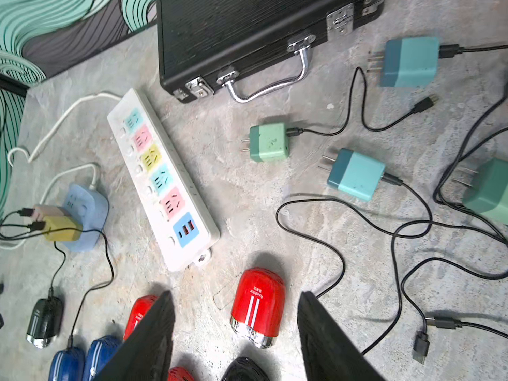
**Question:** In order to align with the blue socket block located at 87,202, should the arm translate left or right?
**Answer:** Left, that's it.

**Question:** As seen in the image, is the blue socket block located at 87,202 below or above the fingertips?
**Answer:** In the image, the blue socket block located at 87,202 is above the fingertips.

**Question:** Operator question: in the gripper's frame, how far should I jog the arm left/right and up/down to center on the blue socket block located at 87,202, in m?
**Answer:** Move 0.257 m left and 0.135 m down.

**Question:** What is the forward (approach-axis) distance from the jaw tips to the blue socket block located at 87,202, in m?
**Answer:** Around 0.276 m forward.

